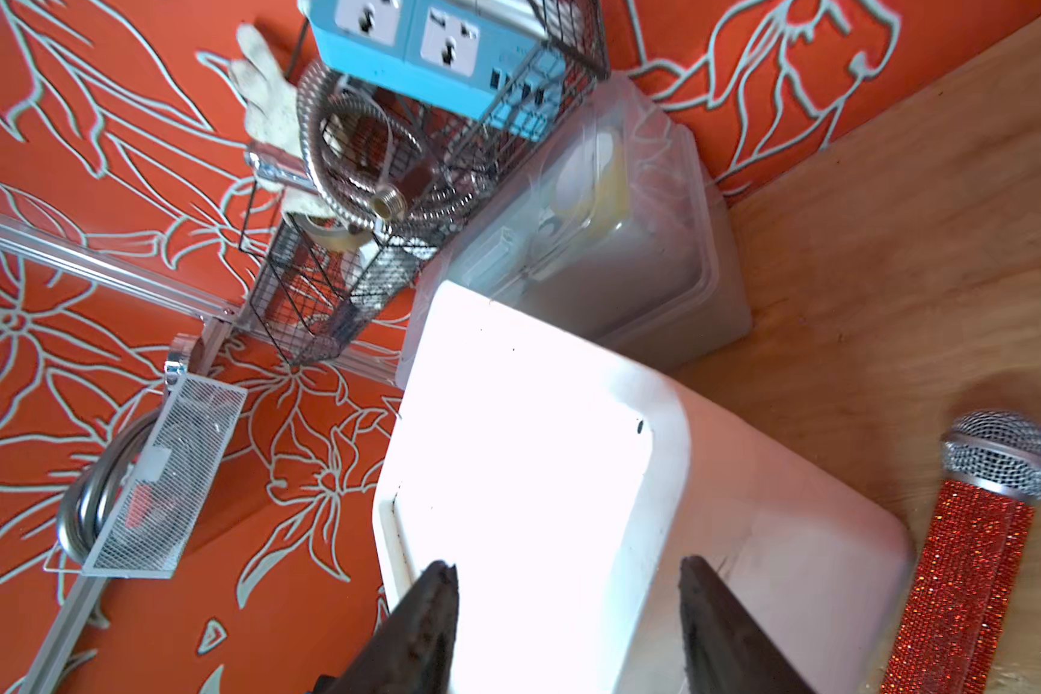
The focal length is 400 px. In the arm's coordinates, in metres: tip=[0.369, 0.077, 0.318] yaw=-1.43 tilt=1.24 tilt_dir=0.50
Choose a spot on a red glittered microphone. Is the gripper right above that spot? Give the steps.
Red glittered microphone: at (1000, 454)
Where the gripper would land: (894, 634)
Error right in the picture ~ 0.092 m
Error up in the picture ~ 0.079 m
Picture right, in the arm's axes = (cos(yaw), sin(yaw)) = (cos(-1.43), sin(-1.43)) = (0.140, -0.990)
Picture up, in the arm's axes = (-sin(yaw), cos(yaw)) = (0.990, 0.140)
Move = error right * picture right + error up * picture up = 0.092 * (0.140, -0.990) + 0.079 * (0.990, 0.140) = (0.091, -0.080) m
Goal = tip + move = (0.369, 0.077) + (0.091, -0.080) = (0.460, -0.003) m
Distance to move = sqrt(0.091**2 + (-0.080)**2) = 0.121 m
Lined up (within 0.02 m)? 0.121 >= 0.02, so no
